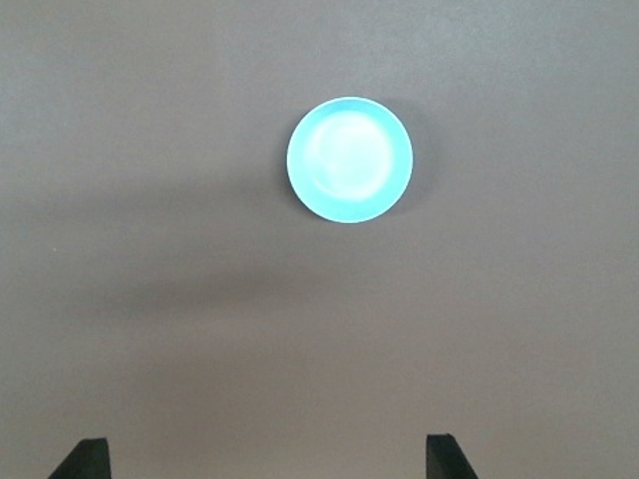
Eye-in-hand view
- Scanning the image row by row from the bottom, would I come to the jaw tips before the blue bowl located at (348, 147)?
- yes
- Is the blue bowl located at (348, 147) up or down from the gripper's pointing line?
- up
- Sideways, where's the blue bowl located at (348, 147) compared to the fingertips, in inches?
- 2.3 inches to the right
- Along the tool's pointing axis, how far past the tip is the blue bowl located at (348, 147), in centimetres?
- ~39.9 centimetres
